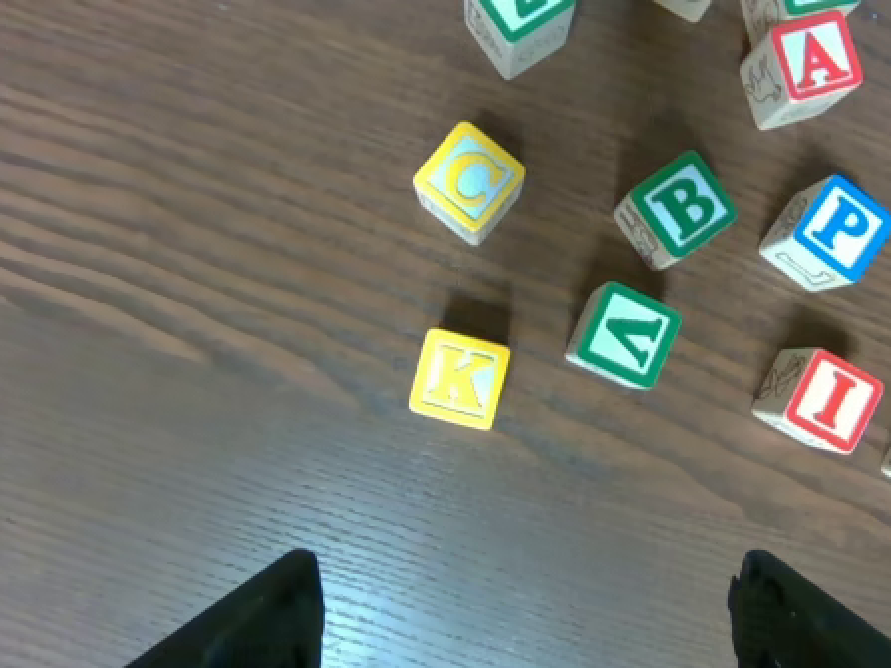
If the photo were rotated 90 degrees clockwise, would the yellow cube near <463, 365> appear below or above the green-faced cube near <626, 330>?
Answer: above
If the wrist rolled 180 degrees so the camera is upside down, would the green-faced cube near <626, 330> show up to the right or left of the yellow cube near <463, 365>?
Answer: left
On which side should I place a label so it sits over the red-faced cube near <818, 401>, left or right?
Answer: right
